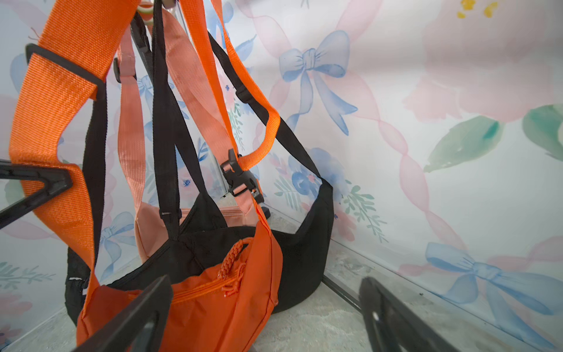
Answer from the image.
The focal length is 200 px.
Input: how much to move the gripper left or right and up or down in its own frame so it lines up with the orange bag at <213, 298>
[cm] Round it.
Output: left 8 cm / down 19 cm
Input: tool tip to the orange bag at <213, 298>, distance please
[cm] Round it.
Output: 23 cm
